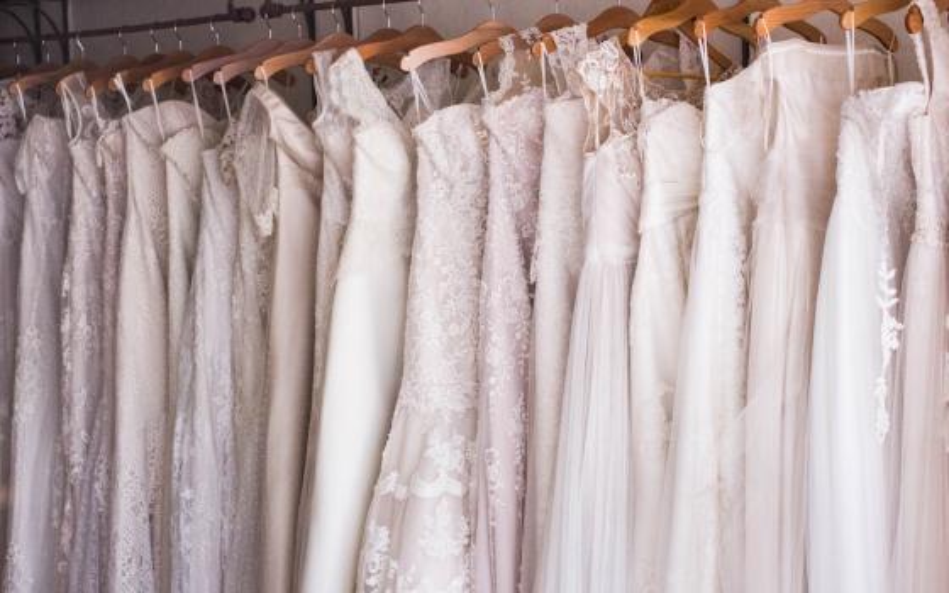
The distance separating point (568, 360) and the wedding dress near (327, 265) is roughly 0.64 metres.
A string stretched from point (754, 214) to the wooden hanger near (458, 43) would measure 0.76 metres.
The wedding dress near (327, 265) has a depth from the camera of 4.07 metres.
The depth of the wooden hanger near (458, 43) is 3.98 metres.
